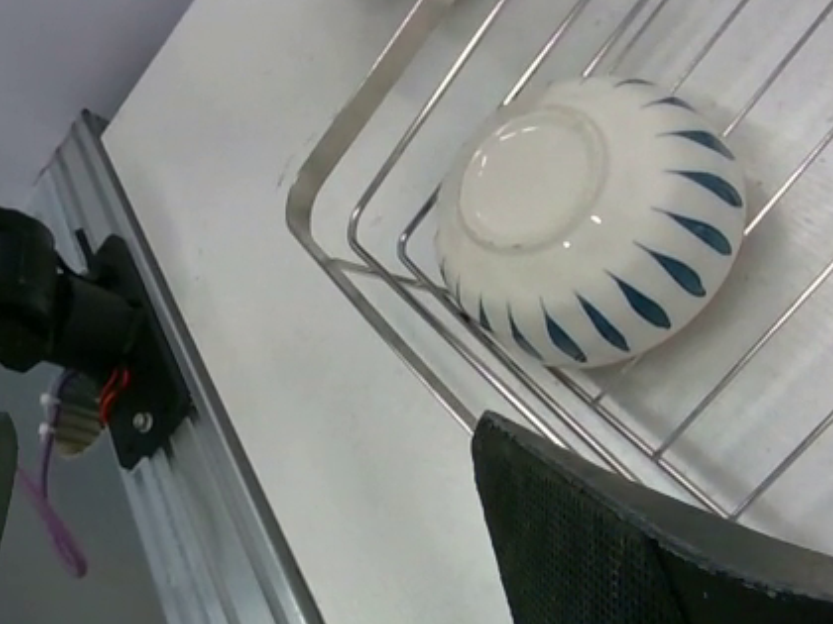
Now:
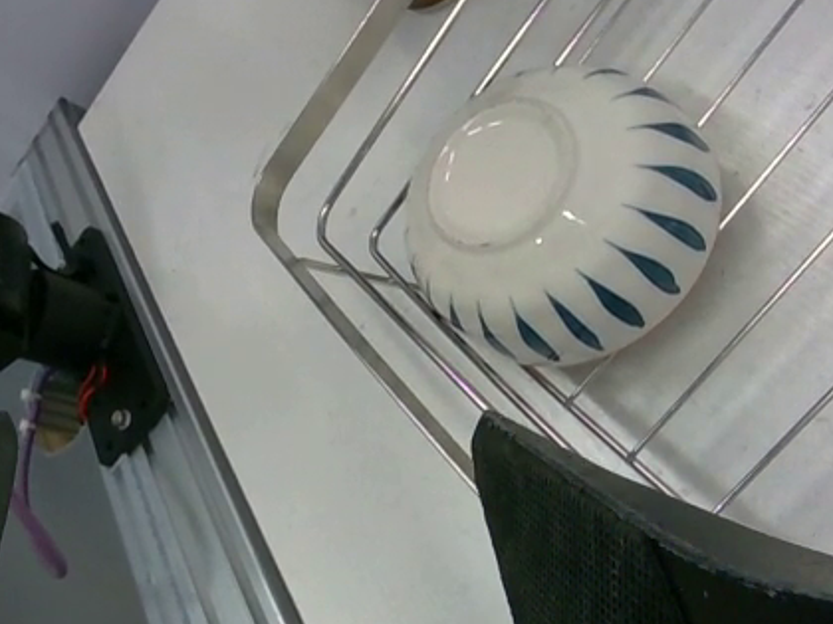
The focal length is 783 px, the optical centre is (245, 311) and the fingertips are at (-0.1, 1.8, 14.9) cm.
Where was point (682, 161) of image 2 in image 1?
[709, 168]
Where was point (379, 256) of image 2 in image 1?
[407, 260]
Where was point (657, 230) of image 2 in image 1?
[685, 233]
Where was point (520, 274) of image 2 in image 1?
[550, 276]
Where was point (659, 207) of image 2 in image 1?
[687, 210]
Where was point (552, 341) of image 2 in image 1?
[580, 342]
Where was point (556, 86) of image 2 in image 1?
[586, 94]
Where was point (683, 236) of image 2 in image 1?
[709, 240]
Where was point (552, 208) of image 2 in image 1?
[582, 212]
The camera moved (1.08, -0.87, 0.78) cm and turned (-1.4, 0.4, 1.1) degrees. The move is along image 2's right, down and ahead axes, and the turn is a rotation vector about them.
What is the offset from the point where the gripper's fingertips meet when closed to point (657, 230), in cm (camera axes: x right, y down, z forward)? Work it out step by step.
In image 1: (685, 233)
Lens distortion: small
Corrected for the turn = (685, 233) rotated by (1.4, -0.4, -1.1) degrees = (677, 206)
Shift in y = 206 - 230 = -24 px
Pixels from centre = 206 - 311 = -105 px
Depth = (focal length * move down - pixels from centre * move ahead) / shift = (783 * (-0.87) - (-105) * 0.78) / (-24) = (-681.21 - (-81.9)) / (-24) = -599.31 / (-24) = 25.0 cm
Right of the camera = (x - centre x) * depth / focal length = (657 - 245) * 25.0 / 783 = 13.2 cm
Down from the camera = (y - centre y) * depth / focal length = (230 - 311) * 25.0 / 783 = -2.6 cm
Offset = (right, down, depth) - fingertips = (13.2, -2.6, 25.0) - (-0.1, 1.8, 14.9) = (13.3, -4.4, 10.1) cm
Would closing now pinch that exact spot? no
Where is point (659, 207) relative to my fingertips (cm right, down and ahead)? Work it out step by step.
In image 1: (687, 210)
Lens distortion: small
Corrected for the turn = (687, 210) rotated by (1.4, -0.4, -1.1) degrees = (679, 182)
Shift in y = 182 - 207 = -25 px
Pixels from centre = 182 - 311 = -129 px
Depth = (focal length * move down - pixels from centre * move ahead) / shift = (783 * (-0.87) - (-129) * 0.78) / (-25) = (-681.21 - (-100.62)) / (-25) = -580.59 / (-25) = 23.2 cm
Right of the camera = (x - centre x) * depth / focal length = (659 - 245) * 23.2 / 783 = 12.3 cm
Down from the camera = (y - centre y) * depth / focal length = (207 - 311) * 23.2 / 783 = -3.1 cm
Offset = (right, down, depth) - fingertips = (12.3, -3.1, 23.2) - (-0.1, 1.8, 14.9) = (12.4, -4.9, 8.3) cm
Would closing now pinch that exact spot? no
